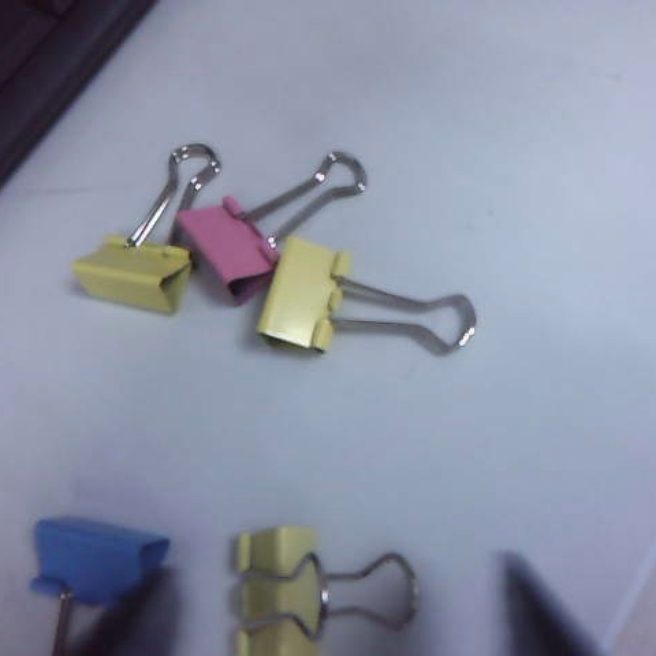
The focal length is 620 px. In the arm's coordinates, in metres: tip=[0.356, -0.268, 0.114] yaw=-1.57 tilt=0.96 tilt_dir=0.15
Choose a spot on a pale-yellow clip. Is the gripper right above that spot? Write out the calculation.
Pale-yellow clip: pixel (279, 602)
Where the gripper would land: (385, 589)
Offset right in the picture ≈ -0.021 m
Offset up in the picture ≈ -0.003 m
Picture right, in the arm's axes = (cos(yaw), sin(yaw)) = (cos(-1.57), sin(-1.57)) = (0.001, -1.000)
Picture up, in the arm's axes = (-sin(yaw), cos(yaw)) = (1.000, 0.001)
Move = offset right × picture right + offset up × picture up = -0.021 × (0.001, -1.000) + (-0.003) × (1.000, 0.001) = (-0.003, 0.021) m
Target = tip + move = (0.356, -0.268) + (-0.003, 0.021) = (0.353, -0.247) m
Length of the move = √((-0.003)² + 0.021²) = 0.021 m
Lined up (within 0.02 m)? 0.021 ≥ 0.02, so no
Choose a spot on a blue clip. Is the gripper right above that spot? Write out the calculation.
Blue clip: pixel (97, 554)
Where the gripper would land: (385, 589)
Offset right in the picture ≈ -0.060 m
Offset up in the picture ≈ 0.006 m
Picture right, in the arm's axes = (cos(yaw), sin(yaw)) = (cos(-1.57), sin(-1.57)) = (0.001, -1.000)
Picture up, in the arm's axes = (-sin(yaw), cos(yaw)) = (1.000, 0.001)
Move = offset right × picture right + offset up × picture up = -0.060 × (0.001, -1.000) + 0.006 × (1.000, 0.001) = (0.006, 0.060) m
Target = tip + move = (0.356, -0.268) + (0.006, 0.060) = (0.362, -0.208) m
Length of the move = √(0.006² + 0.060²) = 0.060 m
Lined up (within 0.02 m)? 0.060 ≥ 0.02, so no
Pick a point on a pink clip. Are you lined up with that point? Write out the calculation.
Pink clip: pixel (226, 246)
Where the gripper would land: (385, 589)
Offset right in the picture ≈ -0.039 m
Offset up in the picture ≈ 0.075 m
Picture right, in the arm's axes = (cos(yaw), sin(yaw)) = (cos(-1.57), sin(-1.57)) = (0.001, -1.000)
Picture up, in the arm's axes = (-sin(yaw), cos(yaw)) = (1.000, 0.001)
Move = offset right × picture right + offset up × picture up = -0.039 × (0.001, -1.000) + 0.075 × (1.000, 0.001) = (0.075, 0.039) m
Target = tip + move = (0.356, -0.268) + (0.075, 0.039) = (0.431, -0.229) m
Length of the move = √(0.075² + 0.039²) = 0.085 m
Lined up (within 0.02 m)? 0.085 ≥ 0.02, so no
